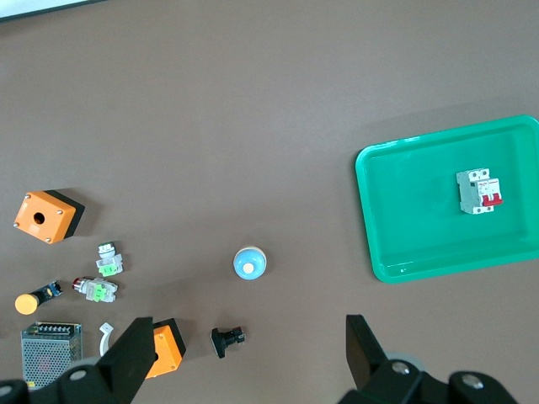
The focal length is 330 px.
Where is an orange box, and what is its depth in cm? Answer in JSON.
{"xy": [49, 216], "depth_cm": 59.0}
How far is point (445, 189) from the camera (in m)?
0.619
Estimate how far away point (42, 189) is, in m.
0.650
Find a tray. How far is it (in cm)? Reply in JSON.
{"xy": [422, 237], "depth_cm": 63.2}
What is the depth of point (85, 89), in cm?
62.3
